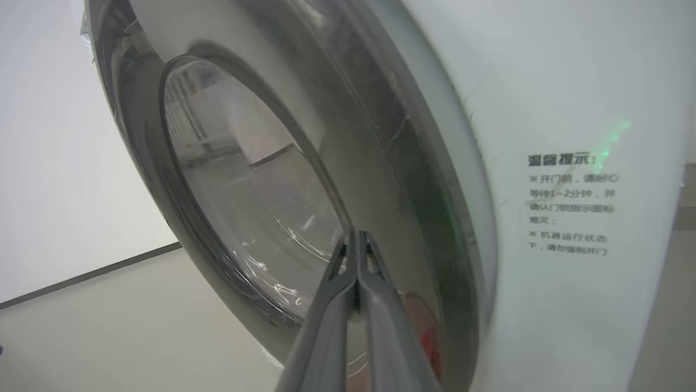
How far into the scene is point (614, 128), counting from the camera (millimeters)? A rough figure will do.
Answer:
88 millimeters
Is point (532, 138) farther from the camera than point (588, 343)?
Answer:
no
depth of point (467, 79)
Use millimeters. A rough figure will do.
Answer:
111 millimeters
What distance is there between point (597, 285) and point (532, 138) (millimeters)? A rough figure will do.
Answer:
71 millimeters
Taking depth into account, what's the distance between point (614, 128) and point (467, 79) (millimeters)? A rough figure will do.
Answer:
54 millimeters
